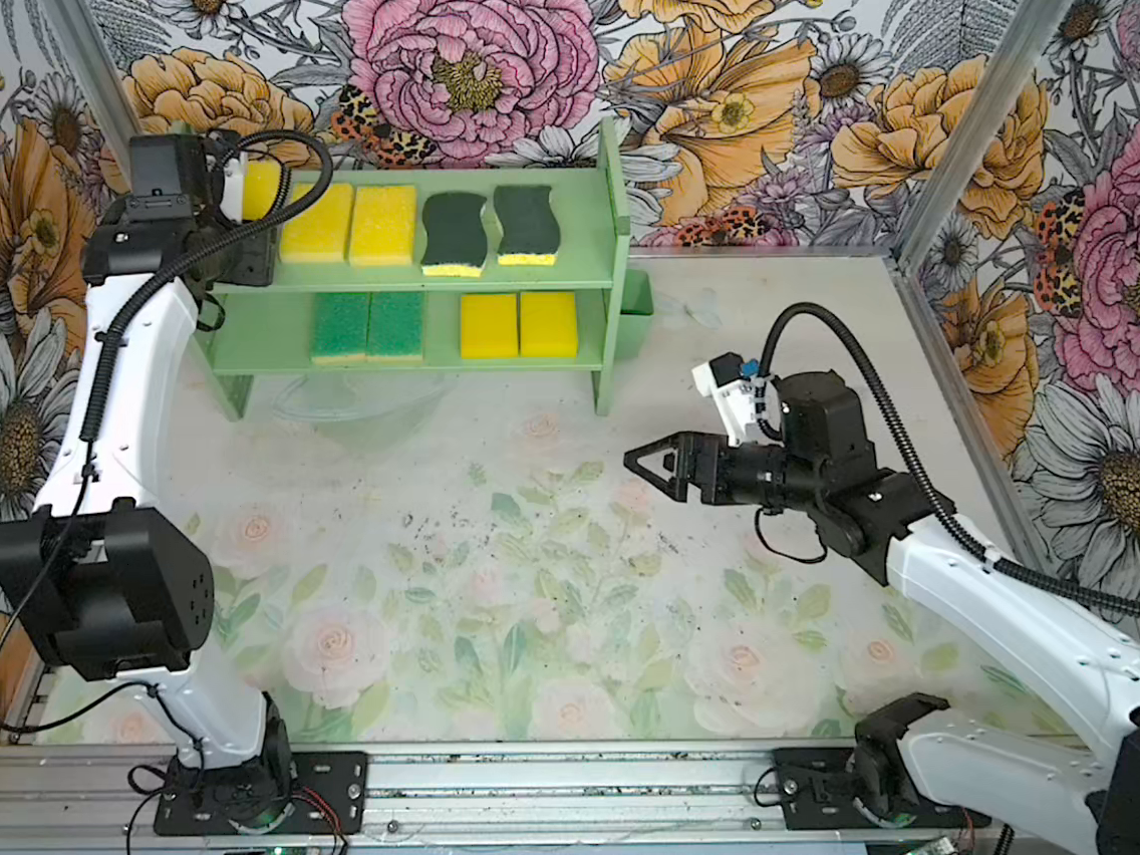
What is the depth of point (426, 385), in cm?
107.6
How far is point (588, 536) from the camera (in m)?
0.934
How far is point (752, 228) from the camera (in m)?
1.271
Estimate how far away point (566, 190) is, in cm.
92.1
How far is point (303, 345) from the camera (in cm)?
95.6
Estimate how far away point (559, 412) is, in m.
1.050
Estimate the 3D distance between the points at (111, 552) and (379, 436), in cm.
59.6
